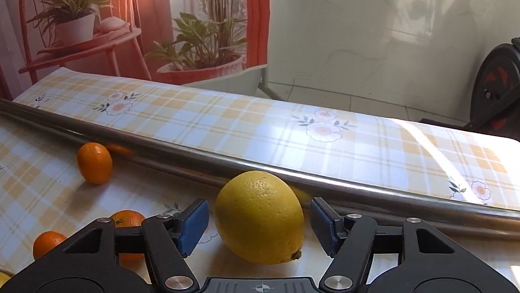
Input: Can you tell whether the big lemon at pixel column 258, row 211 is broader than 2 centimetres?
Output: yes
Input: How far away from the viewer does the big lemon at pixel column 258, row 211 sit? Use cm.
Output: 14.9 centimetres
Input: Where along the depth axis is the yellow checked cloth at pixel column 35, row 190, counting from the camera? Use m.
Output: 0.213 metres
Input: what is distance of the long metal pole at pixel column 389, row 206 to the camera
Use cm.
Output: 18.0 centimetres
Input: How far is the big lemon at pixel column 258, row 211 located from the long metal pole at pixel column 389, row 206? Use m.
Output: 0.102 metres
